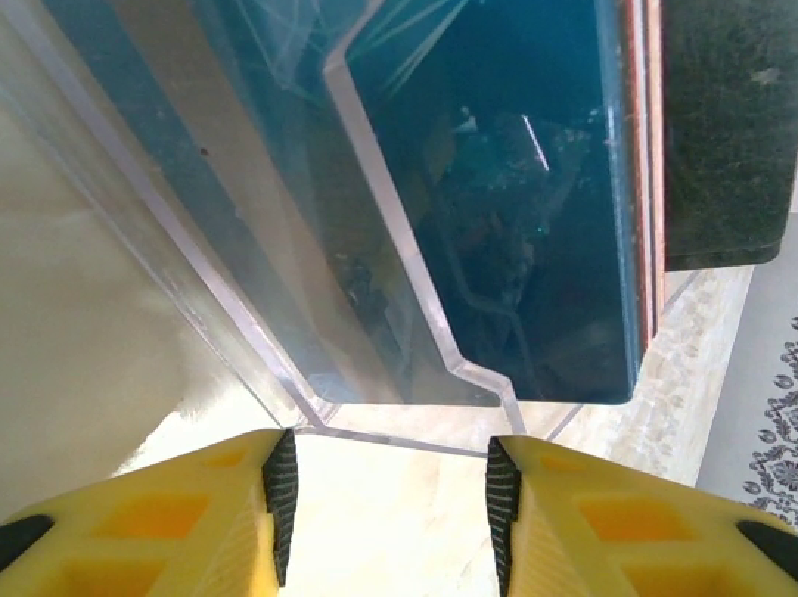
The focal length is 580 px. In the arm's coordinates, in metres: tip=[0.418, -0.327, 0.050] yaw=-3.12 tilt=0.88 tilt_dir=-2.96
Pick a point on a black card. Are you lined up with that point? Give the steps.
Black card: at (738, 67)
Where the gripper would land if lowered straight down: (276, 393)
Offset right in the image ≈ 0.029 m
Offset up in the image ≈ 0.061 m
Image right, in the arm's axes = (cos(yaw), sin(yaw)) = (cos(-3.12), sin(-3.12)) = (-1.000, -0.022)
Image up, in the arm's axes = (-sin(yaw), cos(yaw)) = (0.022, -1.000)
Move = offset right × image right + offset up × image up = 0.029 × (-1.000, -0.022) + 0.061 × (0.022, -1.000) = (-0.028, -0.062) m
New position = tip + move = (0.418, -0.327) + (-0.028, -0.062) = (0.390, -0.389) m
Distance to move = √((-0.028)² + (-0.062)²) = 0.068 m
Lined up (within 0.02 m)? 0.068 ≥ 0.02, so no
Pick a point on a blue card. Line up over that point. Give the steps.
Blue card: at (517, 184)
Where the gripper would land if lowered straight down: (276, 393)
Offset right in the image ≈ -0.004 m
Offset up in the image ≈ 0.049 m
Image right, in the arm's axes = (cos(yaw), sin(yaw)) = (cos(-3.12), sin(-3.12)) = (-1.000, -0.022)
Image up, in the arm's axes = (-sin(yaw), cos(yaw)) = (0.022, -1.000)
Move = offset right × image right + offset up × image up = -0.004 × (-1.000, -0.022) + 0.049 × (0.022, -1.000) = (0.005, -0.049) m
New position = tip + move = (0.418, -0.327) + (0.005, -0.049) = (0.423, -0.376) m
Distance to move = √(0.005² + (-0.049)²) = 0.049 m
Already lined up (within 0.02 m)? 0.049 ≥ 0.02, so no
